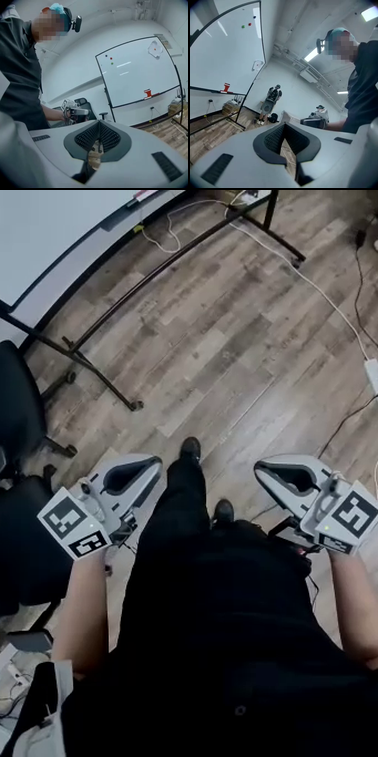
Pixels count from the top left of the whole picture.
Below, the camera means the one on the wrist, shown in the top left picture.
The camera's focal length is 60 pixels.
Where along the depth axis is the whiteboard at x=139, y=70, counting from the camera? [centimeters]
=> approx. 56.0 centimeters
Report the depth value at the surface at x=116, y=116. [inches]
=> approx. 48.6 inches
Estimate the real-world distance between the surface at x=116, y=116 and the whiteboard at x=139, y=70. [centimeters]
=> approx. 110.7 centimeters
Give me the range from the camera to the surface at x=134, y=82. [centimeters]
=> approx. 60.9 centimeters
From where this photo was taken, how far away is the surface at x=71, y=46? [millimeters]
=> approx. 1562 millimeters
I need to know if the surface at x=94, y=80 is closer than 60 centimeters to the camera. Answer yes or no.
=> no
